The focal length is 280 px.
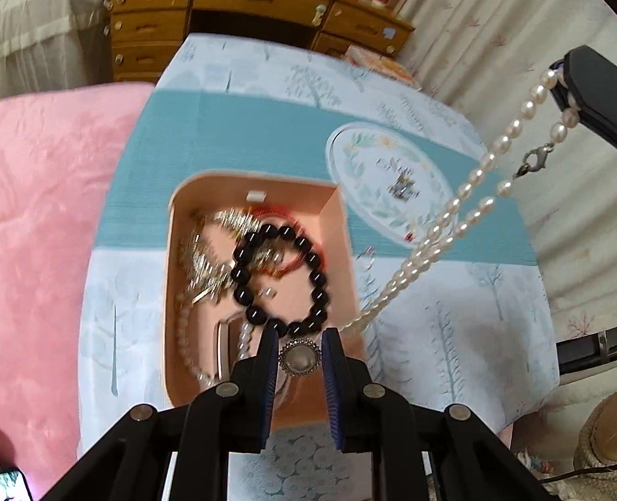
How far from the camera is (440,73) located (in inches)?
31.33

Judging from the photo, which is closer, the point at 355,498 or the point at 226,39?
the point at 355,498

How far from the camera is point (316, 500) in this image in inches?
6.03

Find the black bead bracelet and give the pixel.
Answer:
[281, 276]

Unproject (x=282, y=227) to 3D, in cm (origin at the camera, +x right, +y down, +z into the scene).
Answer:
(-2.0, -1.8, 22.2)

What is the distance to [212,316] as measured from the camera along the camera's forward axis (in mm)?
197

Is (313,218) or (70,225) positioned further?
(70,225)

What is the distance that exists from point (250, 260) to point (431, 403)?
216 mm

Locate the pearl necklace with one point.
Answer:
[471,184]

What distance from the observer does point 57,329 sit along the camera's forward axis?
0.771 feet

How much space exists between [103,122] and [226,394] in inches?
21.18

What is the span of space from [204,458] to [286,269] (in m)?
0.182

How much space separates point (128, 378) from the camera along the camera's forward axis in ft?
0.512

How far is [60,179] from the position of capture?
308 millimetres

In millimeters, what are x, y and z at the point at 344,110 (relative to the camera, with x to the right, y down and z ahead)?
(55, -208, 382)

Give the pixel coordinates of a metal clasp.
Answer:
[534,159]

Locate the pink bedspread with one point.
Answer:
(21, 230)

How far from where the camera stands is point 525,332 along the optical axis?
32.4 centimetres

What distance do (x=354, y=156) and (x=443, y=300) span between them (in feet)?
0.659

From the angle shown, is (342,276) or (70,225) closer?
(342,276)

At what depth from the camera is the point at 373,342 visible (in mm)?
234
